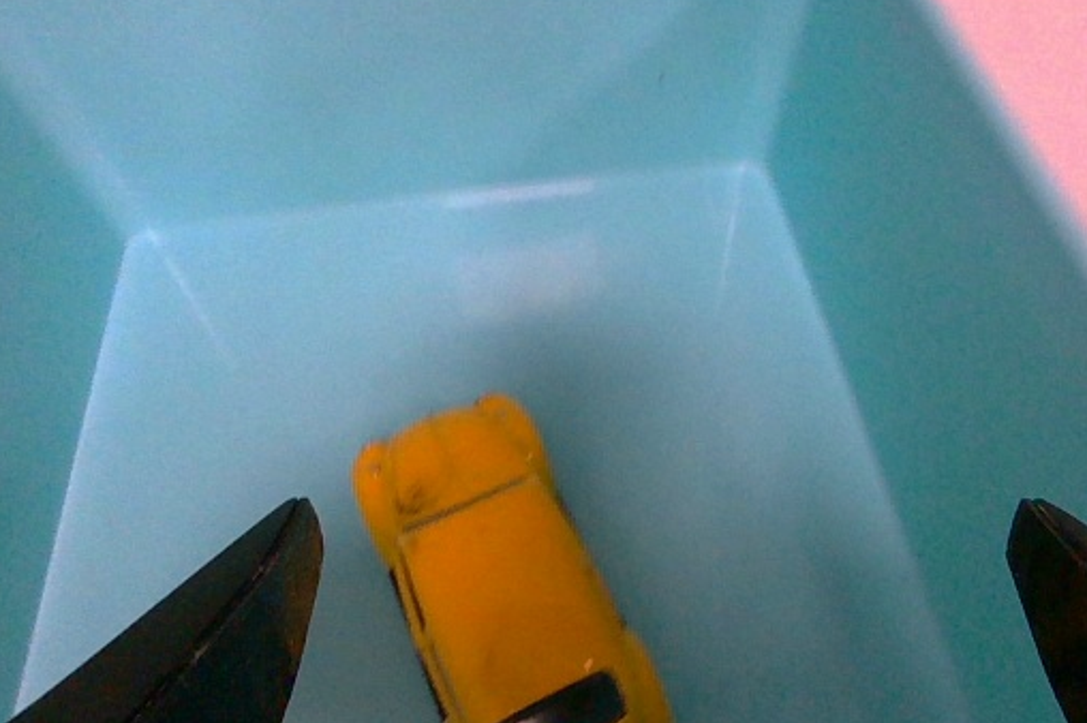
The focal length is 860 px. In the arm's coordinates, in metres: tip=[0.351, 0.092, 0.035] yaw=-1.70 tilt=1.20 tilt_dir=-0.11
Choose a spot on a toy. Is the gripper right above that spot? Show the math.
Toy: pixel (514, 614)
Going straight down, the gripper lands at: (630, 702)
Gap right in the picture: about -0.022 m
Gap up in the picture: about 0.016 m
Picture right, in the arm's axes = (cos(yaw), sin(yaw)) = (cos(-1.70), sin(-1.70)) = (-0.129, -0.992)
Picture up, in the arm's axes = (-sin(yaw), cos(yaw)) = (0.992, -0.129)
Move = gap right * picture right + gap up * picture up = -0.022 * (-0.129, -0.992) + 0.016 * (0.992, -0.129) = (0.019, 0.020) m
Target = tip + move = (0.351, 0.092) + (0.019, 0.020) = (0.370, 0.112) m
Length of the move = sqrt(0.019^2 + 0.020^2) = 0.028 m
Lined up (within 0.02 m)? 0.028 >= 0.02, so no
